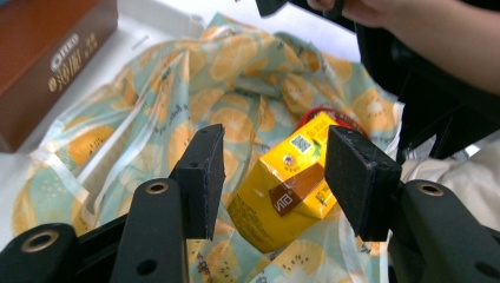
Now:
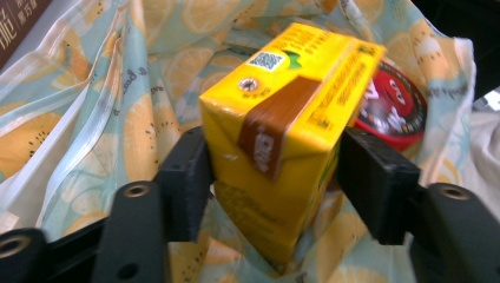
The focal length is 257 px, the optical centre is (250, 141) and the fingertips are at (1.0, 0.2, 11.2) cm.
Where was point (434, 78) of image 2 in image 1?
[375, 130]
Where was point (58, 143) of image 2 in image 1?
[113, 147]
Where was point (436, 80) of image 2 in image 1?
[376, 131]
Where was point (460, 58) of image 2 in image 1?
[395, 117]
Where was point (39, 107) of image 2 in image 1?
[100, 121]
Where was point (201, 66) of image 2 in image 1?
[213, 102]
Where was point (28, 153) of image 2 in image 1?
[89, 152]
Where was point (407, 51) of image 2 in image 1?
[363, 107]
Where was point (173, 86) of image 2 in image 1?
[192, 115]
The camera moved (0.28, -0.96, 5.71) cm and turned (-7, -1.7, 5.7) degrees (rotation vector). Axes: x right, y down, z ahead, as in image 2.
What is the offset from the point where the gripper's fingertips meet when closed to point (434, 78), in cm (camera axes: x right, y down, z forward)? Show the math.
Same point in image 1: (375, 130)
Lens distortion: small
Corrected for the turn = (375, 130) rotated by (7, 1.7, -5.7) degrees = (383, 85)
Parallax in x = 383 - 434 = -51 px
Pixels from centre = 383 - 250 = 133 px
Depth = (focal length * move right - pixels from centre * move ahead) / parallax = (257 * 0.28 - 133 * 5.71) / (-51) = (71.96 - 759.43) / (-51) = -687.47 / (-51) = 13.5 cm
Right of the camera ≈ 9.8 cm
Down from the camera ≈ -3.4 cm
From the fingertips = (right, down, depth) - fingertips = (9.8, -3.4, 13.5) - (1.0, 0.2, 11.2) = (8.8, -3.6, 2.3) cm
Between the fingers? no
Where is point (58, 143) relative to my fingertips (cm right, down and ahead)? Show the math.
Same point in image 1: (113, 147)
Lens distortion: small
Corrected for the turn = (113, 147) rotated by (7, 1.7, -5.7) degrees = (122, 129)
Parallax in x = 122 - 58 = 64 px
Pixels from centre = 122 - 250 = -128 px
Depth = (focal length * move right - pixels from centre * move ahead) / parallax = (257 * 0.28 - (-128) * 5.71) / 64 = (71.96 - (-730.88)) / 64 = 802.84 / 64 = 12.5 cm
Right of the camera = (x - centre x) * depth / focal length = (58 - 250) * 12.5 / 257 = -9.3 cm
Down from the camera = (y - centre y) * depth / focal length = (143 - 141) * 12.5 / 257 = 0.1 cm
From the fingertips = (right, down, depth) - fingertips = (-9.3, 0.1, 12.5) - (1.0, 0.2, 11.2) = (-10.3, -0.1, 1.3) cm
Between the fingers? no
